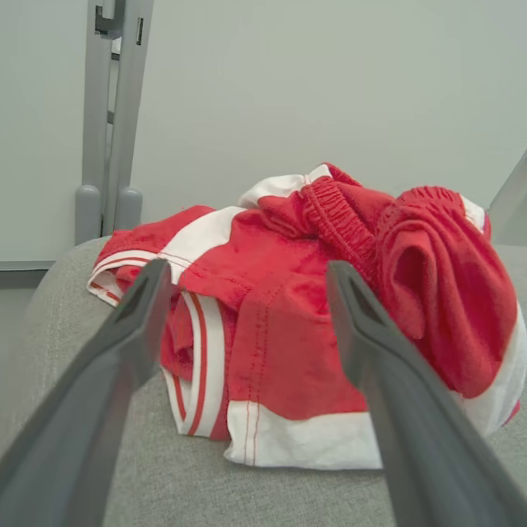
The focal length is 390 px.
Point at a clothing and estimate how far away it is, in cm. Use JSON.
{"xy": [261, 392], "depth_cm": 20.1}
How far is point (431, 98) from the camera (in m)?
0.760
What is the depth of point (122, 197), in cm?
66.6
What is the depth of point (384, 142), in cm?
79.0
